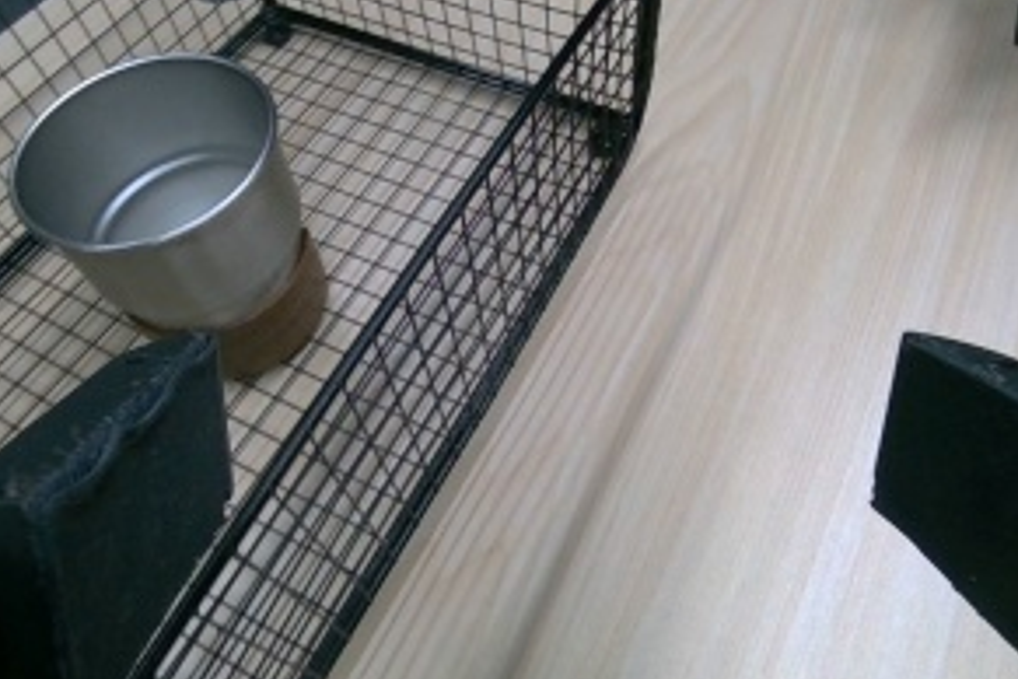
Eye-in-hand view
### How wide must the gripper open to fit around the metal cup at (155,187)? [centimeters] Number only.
7.9

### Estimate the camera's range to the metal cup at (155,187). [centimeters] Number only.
27.1

